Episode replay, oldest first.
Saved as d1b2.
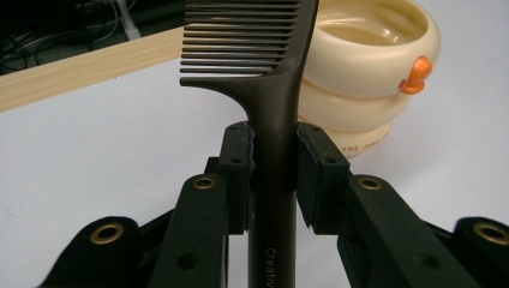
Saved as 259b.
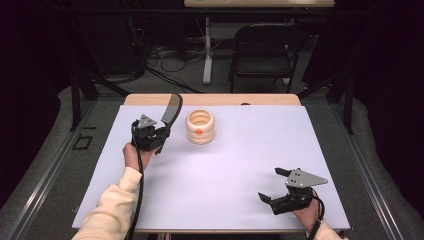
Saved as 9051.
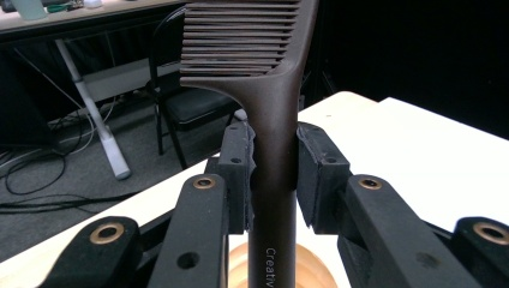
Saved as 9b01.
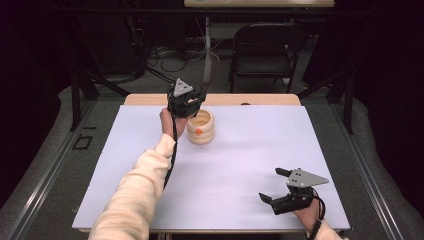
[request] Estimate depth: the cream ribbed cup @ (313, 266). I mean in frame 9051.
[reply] 17.8 centimeters.
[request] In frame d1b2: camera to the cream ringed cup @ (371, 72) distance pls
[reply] 14.4 centimeters.
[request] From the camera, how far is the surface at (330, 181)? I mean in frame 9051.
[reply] 7.8 centimeters.
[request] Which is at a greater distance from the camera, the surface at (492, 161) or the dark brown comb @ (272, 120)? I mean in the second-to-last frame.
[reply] The surface at (492, 161).
